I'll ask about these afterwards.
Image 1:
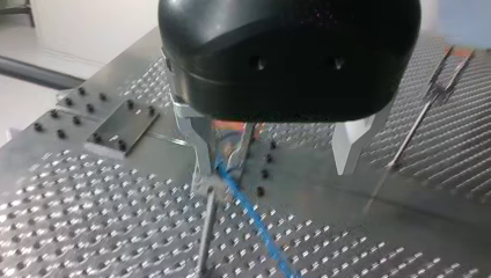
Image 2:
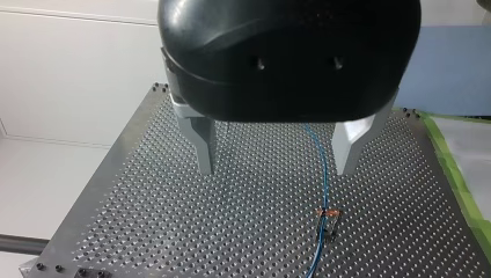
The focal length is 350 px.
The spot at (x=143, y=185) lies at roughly 29.1in from the camera.
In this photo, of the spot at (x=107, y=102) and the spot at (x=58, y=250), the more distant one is the spot at (x=107, y=102).
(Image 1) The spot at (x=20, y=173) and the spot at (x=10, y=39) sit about 78.0in from each other.
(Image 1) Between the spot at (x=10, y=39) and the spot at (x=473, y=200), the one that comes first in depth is the spot at (x=473, y=200).
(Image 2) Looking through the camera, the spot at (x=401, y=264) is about 24.7in away.
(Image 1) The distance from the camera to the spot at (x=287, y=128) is 20.1in.
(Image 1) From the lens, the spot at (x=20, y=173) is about 14.3in away.
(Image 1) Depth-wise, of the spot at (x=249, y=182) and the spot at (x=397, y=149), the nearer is the spot at (x=249, y=182).
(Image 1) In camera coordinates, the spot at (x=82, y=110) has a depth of 18.0in.
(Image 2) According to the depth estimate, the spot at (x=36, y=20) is 59.5in from the camera.
